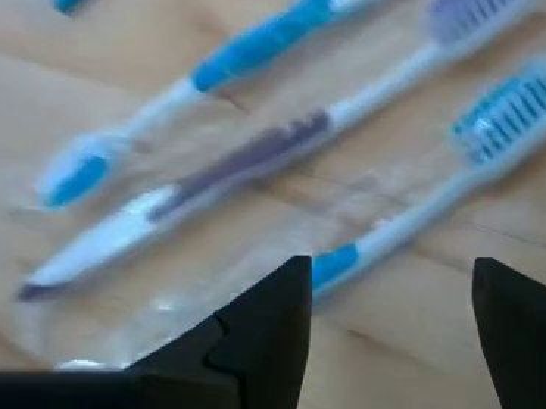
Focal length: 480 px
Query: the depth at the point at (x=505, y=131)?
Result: Looks like 11 centimetres.
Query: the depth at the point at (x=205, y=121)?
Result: Looks like 16 centimetres.
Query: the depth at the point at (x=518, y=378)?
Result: Looks like 8 centimetres.
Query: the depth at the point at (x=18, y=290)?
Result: Looks like 19 centimetres.
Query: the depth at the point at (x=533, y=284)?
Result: Looks like 8 centimetres.
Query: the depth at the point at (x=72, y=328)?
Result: Looks like 17 centimetres.
